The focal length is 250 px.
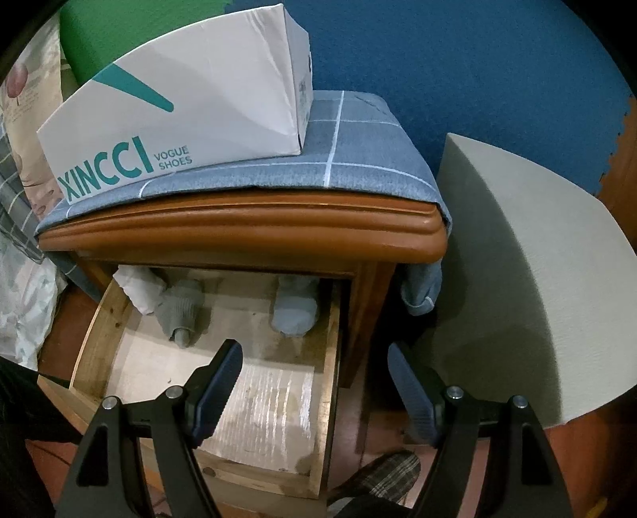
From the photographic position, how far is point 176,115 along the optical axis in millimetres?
122

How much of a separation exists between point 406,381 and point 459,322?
0.204 meters

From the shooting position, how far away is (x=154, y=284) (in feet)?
1.076

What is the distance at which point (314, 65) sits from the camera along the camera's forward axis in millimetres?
346

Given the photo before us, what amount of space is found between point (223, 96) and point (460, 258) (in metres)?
0.295

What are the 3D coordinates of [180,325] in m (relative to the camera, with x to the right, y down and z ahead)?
(-0.185, 0.070, 0.297)

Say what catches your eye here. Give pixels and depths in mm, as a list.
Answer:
- grey wedge-shaped block (518, 263): 142 mm
- checked slipper (382, 474): 328 mm
- wooden drawer (327, 359): 222 mm
- white rolled garment (139, 289): 303 mm
- blue checked cloth (358, 155): 145 mm
- white XINCCI shoe box (187, 108): 119 mm

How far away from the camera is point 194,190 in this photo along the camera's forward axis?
12.6cm

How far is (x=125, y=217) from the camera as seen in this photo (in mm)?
135

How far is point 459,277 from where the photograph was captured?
0.262 metres

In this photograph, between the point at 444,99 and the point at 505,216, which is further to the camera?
the point at 444,99

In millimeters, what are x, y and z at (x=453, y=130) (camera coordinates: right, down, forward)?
(290, -299, 381)

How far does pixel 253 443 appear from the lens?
226mm

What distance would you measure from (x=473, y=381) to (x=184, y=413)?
0.237 meters

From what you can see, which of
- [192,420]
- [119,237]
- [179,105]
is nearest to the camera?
[192,420]

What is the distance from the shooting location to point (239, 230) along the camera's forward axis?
0.127 m

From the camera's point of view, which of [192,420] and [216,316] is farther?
[216,316]

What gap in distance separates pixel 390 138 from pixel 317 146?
0.066 m
